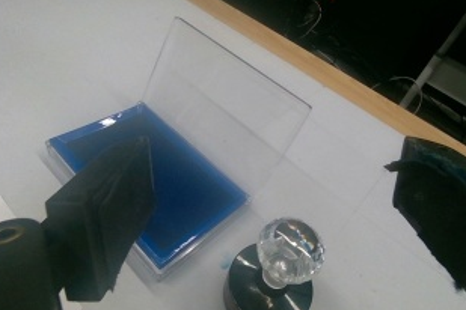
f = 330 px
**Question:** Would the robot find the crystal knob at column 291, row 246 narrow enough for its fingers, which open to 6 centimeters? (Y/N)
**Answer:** Y.

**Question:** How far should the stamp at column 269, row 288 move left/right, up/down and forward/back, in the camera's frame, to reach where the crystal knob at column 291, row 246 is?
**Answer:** Right: 1.0 centimeters, up: 3.2 centimeters and back: 2.5 centimeters.

